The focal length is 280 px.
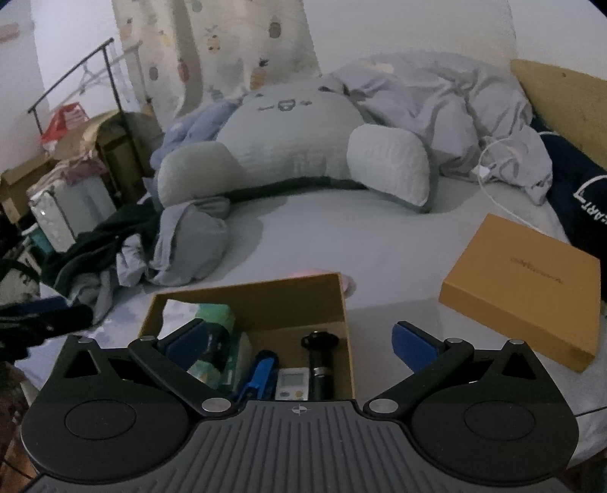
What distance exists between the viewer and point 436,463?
3.6cm

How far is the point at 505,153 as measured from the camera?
674mm

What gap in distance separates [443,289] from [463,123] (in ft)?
2.00

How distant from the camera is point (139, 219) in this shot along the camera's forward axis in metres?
0.66

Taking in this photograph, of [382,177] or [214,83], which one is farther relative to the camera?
[214,83]

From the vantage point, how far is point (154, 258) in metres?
0.55

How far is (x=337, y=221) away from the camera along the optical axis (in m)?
0.66

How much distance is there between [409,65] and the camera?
0.85 meters

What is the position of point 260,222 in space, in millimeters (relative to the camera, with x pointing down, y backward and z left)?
(-80, -729, 104)

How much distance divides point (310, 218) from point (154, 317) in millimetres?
437

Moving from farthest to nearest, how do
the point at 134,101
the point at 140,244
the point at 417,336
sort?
1. the point at 134,101
2. the point at 140,244
3. the point at 417,336

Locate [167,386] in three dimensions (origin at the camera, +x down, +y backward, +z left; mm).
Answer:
(34, -62, 34)

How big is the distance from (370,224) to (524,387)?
0.60 meters

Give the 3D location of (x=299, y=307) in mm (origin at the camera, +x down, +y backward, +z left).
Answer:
(79, -410, 2)

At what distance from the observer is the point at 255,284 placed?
14.86 inches

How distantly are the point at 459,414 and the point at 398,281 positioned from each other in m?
0.45

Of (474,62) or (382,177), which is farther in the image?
(474,62)

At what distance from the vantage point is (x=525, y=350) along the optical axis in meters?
0.07

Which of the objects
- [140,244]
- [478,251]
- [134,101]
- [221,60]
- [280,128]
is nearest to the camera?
[478,251]

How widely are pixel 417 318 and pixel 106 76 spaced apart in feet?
6.53

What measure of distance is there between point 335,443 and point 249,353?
382 millimetres

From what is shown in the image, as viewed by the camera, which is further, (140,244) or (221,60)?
(221,60)

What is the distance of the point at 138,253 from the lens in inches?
22.98
